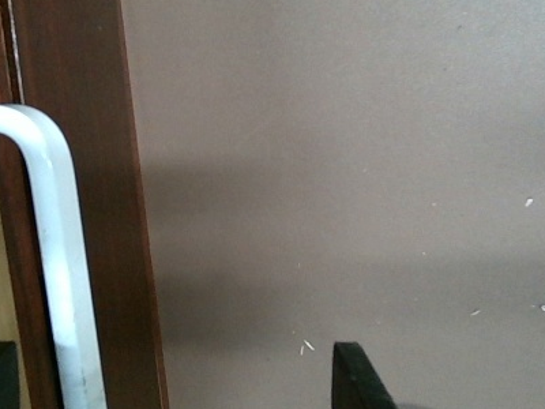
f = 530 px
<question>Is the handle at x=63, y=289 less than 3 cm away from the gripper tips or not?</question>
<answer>No</answer>
